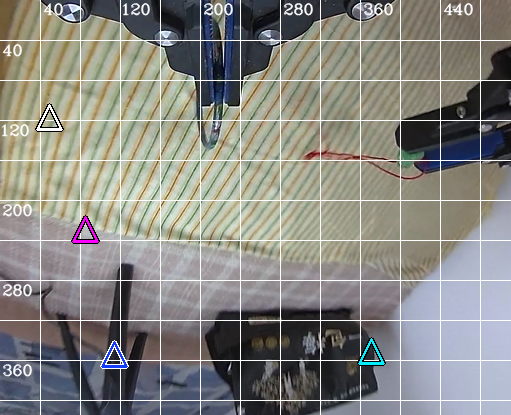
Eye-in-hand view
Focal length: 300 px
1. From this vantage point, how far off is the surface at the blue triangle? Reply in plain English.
The surface at the blue triangle sits 23.7cm from the camera.
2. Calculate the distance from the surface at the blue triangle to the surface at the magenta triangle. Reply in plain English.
Taking depth into account, the surface at the blue triangle and the surface at the magenta triangle are 12.1cm apart.
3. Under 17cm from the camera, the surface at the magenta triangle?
No
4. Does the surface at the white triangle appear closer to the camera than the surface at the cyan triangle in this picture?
Yes
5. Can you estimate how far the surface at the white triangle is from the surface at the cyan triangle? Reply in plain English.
A straight line from the surface at the cyan triangle to the surface at the white triangle would be 49.3cm long.
